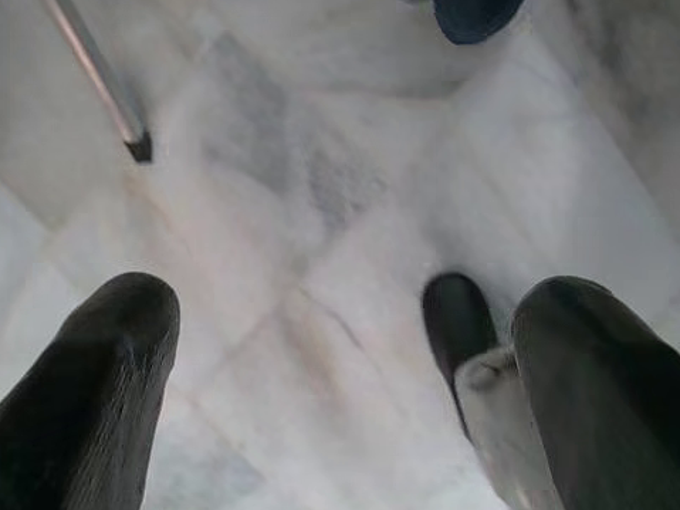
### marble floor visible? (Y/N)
Y

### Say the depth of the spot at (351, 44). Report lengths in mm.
622

